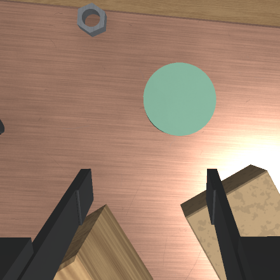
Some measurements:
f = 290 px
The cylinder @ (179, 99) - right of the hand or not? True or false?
True.
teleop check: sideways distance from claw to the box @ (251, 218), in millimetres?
55 millimetres to the right.
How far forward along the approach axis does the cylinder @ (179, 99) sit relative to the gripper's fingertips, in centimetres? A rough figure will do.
~3 centimetres.
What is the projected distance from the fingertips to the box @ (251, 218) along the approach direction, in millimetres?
~11 millimetres.
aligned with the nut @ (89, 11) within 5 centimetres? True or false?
False.
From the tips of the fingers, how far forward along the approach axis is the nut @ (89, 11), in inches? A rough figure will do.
~3 inches.
